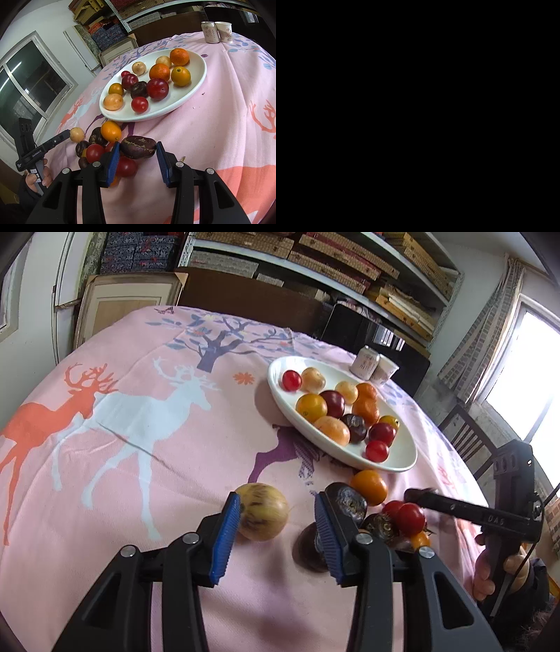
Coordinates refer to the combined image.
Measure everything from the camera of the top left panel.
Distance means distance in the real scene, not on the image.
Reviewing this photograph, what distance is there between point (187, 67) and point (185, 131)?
15.7 cm

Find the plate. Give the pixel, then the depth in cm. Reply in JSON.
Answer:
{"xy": [198, 82], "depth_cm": 12.8}

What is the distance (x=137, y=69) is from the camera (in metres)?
0.265

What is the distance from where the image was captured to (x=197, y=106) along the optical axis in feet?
0.478

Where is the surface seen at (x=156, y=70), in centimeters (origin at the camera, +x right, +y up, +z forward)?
(3.4, 9.3, 19.2)

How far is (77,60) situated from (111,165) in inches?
62.06

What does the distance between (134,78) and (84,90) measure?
0.402 meters

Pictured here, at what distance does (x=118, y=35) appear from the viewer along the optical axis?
110.6 centimetres

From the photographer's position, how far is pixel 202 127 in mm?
123

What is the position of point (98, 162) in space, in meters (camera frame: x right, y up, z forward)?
(-0.032, -0.036, 0.076)

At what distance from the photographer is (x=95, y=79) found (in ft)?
1.729

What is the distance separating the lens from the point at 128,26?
93.9cm

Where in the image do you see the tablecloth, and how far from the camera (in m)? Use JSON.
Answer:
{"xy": [215, 120], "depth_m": 0.116}

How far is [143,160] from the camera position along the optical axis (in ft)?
0.449

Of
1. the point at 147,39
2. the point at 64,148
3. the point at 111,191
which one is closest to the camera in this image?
the point at 111,191

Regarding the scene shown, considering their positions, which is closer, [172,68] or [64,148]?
[172,68]

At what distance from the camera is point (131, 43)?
3.405ft

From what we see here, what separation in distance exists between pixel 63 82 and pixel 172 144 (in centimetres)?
152.7

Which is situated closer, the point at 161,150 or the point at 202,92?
the point at 161,150
